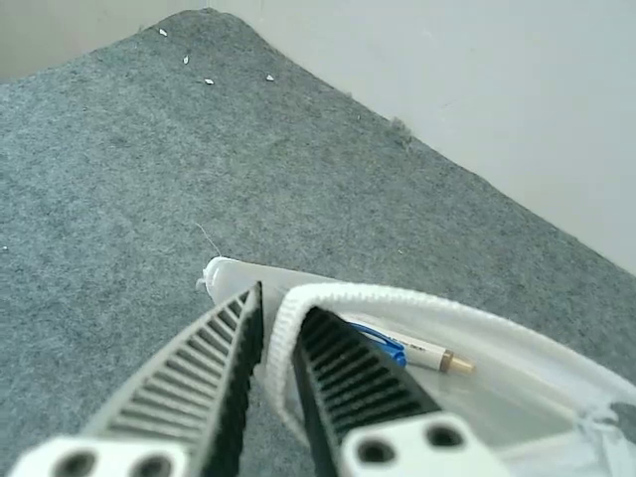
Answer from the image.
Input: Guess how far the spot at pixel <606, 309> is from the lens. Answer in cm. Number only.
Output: 36.4
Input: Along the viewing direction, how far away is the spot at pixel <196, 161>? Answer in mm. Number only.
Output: 363
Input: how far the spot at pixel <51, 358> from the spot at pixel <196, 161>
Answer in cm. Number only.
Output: 17.7
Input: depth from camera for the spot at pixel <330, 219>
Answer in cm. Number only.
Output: 35.8
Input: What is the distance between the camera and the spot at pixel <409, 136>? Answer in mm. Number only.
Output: 438
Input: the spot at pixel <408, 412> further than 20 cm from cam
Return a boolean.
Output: false
